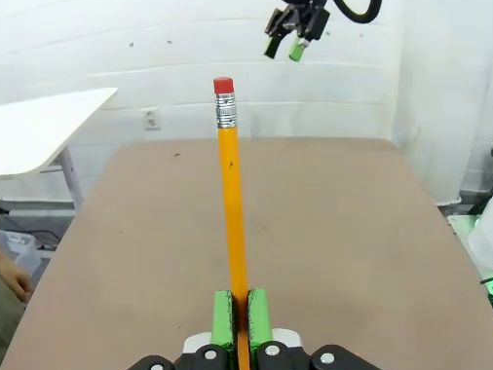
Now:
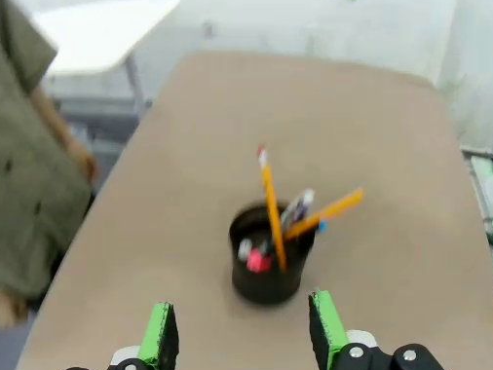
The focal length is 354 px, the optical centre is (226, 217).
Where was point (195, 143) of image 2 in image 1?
[126, 257]
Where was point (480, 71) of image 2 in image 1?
[433, 121]
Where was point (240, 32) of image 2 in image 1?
[182, 121]
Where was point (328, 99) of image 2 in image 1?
[281, 183]
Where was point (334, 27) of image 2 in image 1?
[278, 103]
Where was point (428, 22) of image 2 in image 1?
[373, 82]
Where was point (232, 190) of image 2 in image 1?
[174, 315]
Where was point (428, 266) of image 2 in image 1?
[435, 369]
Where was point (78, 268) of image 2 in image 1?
out of view
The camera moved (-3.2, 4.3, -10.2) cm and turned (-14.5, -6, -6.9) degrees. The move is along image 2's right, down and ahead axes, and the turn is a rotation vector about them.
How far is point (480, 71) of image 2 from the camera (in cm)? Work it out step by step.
In image 1: (433, 121)
Lens distortion: too large to triangulate
Depth by eye: about 134.9 cm
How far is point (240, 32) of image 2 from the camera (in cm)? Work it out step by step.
In image 1: (182, 121)
Lens distortion: too large to triangulate
Depth by eye: about 155.1 cm
